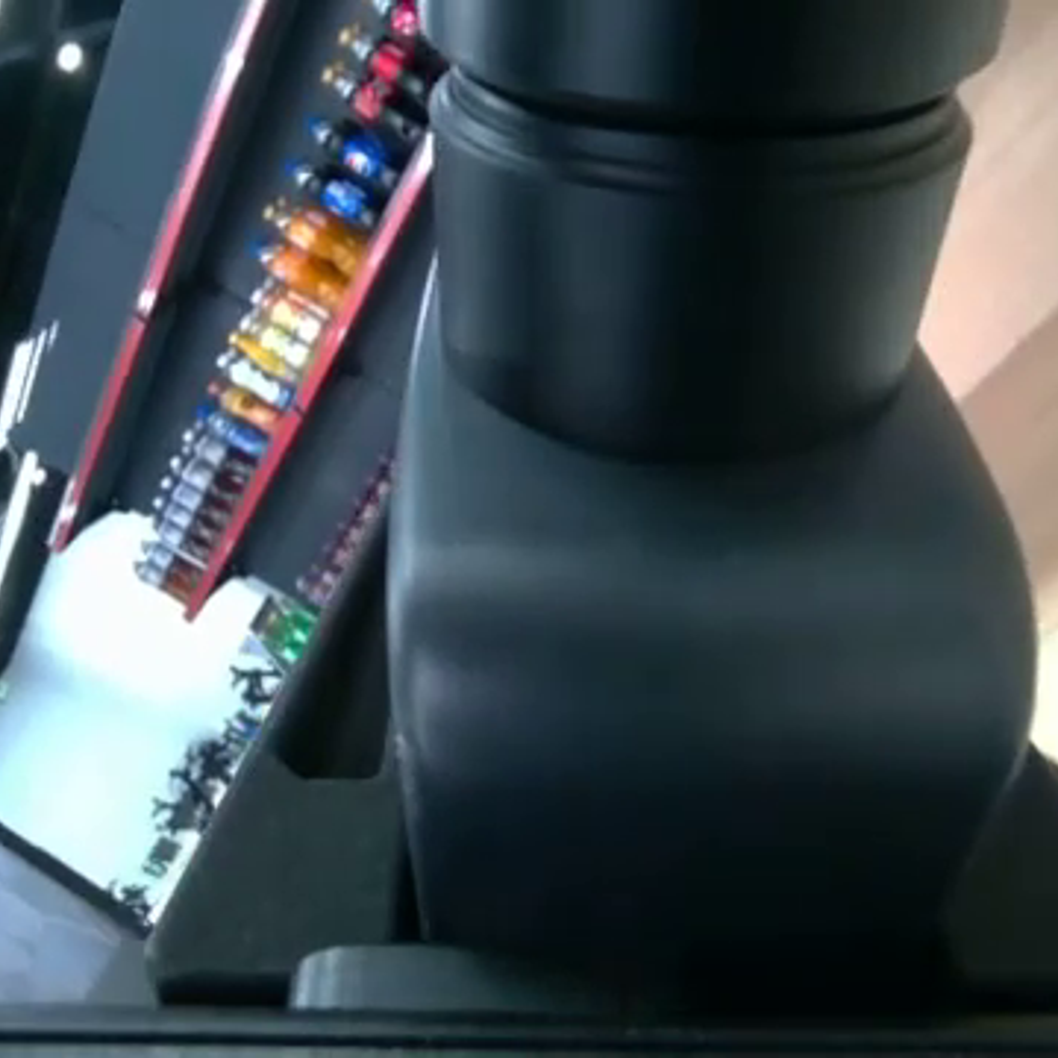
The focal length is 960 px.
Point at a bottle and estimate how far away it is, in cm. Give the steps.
Pixel: (312, 277)
Endpoints: (258, 245), (342, 295)
Span in pixels = √((342 − 258)² + (295 − 245)²) = 98 px
Physical span ≈ 19.6 cm
Distance from the camera = focal length × physical span / span in pixels = 960 × 19.6 / 98 = 192.0 cm
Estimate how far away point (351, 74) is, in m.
1.829
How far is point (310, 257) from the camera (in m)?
2.005
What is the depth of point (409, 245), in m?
2.056
